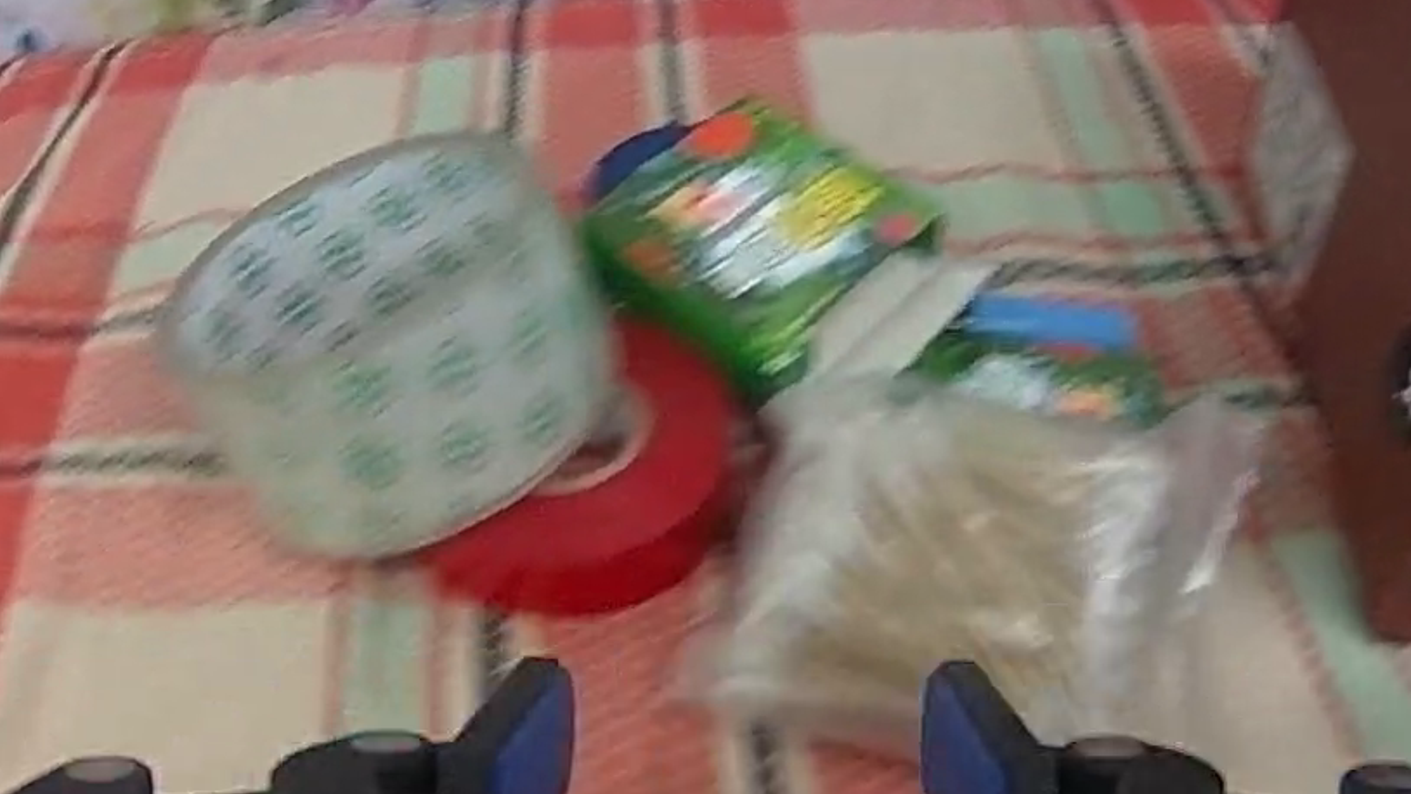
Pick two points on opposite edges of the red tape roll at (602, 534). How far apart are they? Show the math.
Real size ≈ 6.3 cm
Edges: (517, 611), (719, 378)
Size in pixels = √((719 - 517)² + (611 - 378)²) = 308 px
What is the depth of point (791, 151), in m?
0.290
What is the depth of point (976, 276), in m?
0.271
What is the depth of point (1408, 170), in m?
0.241
